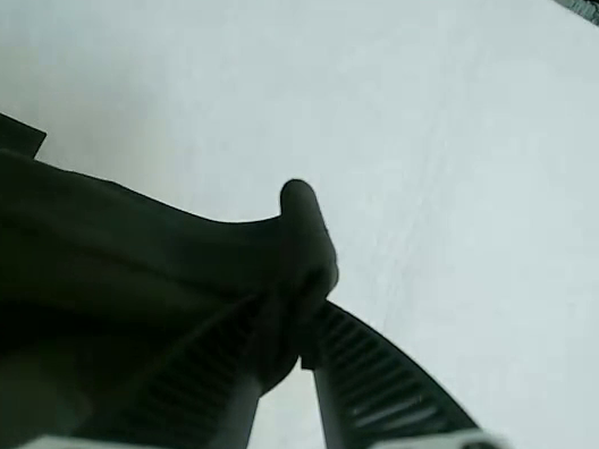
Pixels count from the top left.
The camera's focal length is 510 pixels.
Need the farther of point (211, 138) and point (543, 81) from the camera.
Probably point (543, 81).
What's the camera's distance to point (412, 274)? No need to be exact.
About 10 inches from the camera.
What's the camera depth reading for point (204, 48)? No need to be exact.
Close to 10 inches.
need distance point (543, 81) to point (482, 251)
No need to be exact.
My estimate is 4 inches.
Depth of point (264, 102) from the viewer? No need to be exact.
Somewhere near 10 inches.
What's the distance to point (330, 50) from the camera position? No need to be exact.
That's 10 inches.
